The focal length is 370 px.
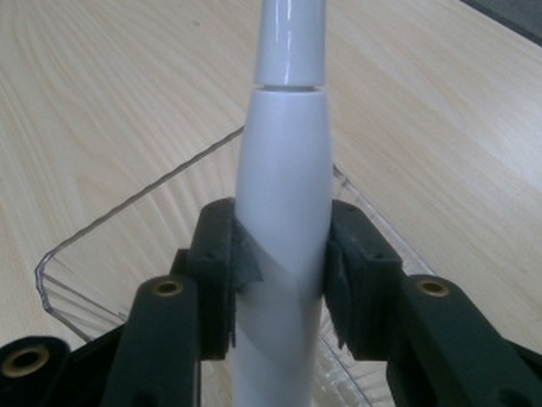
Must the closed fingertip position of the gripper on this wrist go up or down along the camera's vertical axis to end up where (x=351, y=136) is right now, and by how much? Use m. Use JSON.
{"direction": "up", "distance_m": 0.057}

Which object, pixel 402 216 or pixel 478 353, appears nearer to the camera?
pixel 478 353

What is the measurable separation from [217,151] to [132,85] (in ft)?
0.328

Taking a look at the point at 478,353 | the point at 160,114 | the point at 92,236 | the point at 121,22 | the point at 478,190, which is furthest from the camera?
the point at 121,22

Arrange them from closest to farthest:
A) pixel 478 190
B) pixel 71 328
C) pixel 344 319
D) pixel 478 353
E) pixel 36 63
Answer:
pixel 478 353
pixel 344 319
pixel 71 328
pixel 478 190
pixel 36 63

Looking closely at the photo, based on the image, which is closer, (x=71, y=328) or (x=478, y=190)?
(x=71, y=328)

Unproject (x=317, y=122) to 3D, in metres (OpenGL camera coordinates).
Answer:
(0.010, 0.018, -0.084)

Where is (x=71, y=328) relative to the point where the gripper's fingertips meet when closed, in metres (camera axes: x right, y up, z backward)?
(-0.108, -0.059, -0.078)

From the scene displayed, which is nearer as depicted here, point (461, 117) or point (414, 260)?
point (414, 260)

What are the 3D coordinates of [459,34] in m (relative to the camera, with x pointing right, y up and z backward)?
(0.160, 0.144, -0.325)

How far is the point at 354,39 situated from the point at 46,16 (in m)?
0.286

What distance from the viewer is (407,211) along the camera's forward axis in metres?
0.240

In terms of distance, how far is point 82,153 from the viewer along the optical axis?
25.3cm

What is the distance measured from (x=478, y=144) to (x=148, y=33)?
0.282m

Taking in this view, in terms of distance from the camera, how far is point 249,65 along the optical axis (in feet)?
0.987

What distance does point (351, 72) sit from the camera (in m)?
0.301

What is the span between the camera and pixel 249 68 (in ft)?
0.983

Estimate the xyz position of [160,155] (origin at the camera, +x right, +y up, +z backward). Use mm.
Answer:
(-79, 34, -254)

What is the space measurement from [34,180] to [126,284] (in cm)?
10.5

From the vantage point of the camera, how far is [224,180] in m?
0.242

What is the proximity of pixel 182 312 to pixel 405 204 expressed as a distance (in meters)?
0.208

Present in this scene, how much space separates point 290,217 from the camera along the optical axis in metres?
0.085

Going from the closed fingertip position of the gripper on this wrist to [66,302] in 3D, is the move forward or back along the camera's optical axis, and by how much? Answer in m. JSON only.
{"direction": "forward", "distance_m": 0.087}

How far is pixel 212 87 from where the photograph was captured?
288mm

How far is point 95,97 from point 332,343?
24.8cm

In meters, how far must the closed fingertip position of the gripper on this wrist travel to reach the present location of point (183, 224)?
0.126

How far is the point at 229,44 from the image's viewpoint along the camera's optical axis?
0.313 m
